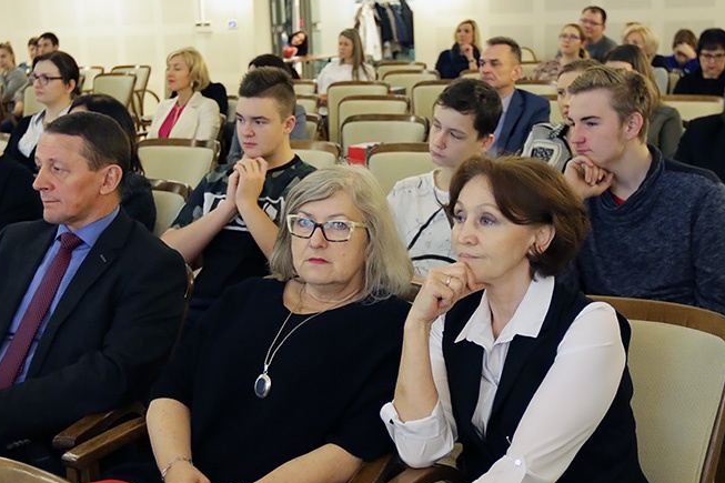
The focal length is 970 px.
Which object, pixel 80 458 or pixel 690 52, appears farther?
pixel 690 52

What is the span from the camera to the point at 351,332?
2.11 meters

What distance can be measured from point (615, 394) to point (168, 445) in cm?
95

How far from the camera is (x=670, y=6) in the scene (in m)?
11.1

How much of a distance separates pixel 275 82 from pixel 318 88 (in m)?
6.00

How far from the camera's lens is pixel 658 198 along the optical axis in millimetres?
2577

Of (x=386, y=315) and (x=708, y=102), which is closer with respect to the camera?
(x=386, y=315)

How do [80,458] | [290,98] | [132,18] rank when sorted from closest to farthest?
[80,458] < [290,98] < [132,18]

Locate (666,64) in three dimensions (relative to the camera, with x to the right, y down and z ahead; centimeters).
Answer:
(294, -171, 945)

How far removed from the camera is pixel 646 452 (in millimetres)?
1960

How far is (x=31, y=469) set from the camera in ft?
4.39

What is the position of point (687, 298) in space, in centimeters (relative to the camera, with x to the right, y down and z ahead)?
(87, 15, 261)

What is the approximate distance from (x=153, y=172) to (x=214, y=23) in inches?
386

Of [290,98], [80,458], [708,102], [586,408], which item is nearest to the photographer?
[586,408]

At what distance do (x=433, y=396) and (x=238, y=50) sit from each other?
12450 mm

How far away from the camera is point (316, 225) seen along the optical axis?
220 cm

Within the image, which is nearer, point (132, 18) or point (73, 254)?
point (73, 254)

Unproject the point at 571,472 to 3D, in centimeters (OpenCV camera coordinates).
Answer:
(38, 42, 177)

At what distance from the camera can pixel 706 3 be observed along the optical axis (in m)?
10.9

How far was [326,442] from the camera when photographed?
206 centimetres

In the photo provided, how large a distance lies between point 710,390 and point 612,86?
40.1 inches

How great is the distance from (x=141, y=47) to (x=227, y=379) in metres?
13.0

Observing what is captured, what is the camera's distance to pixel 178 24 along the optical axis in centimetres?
1403
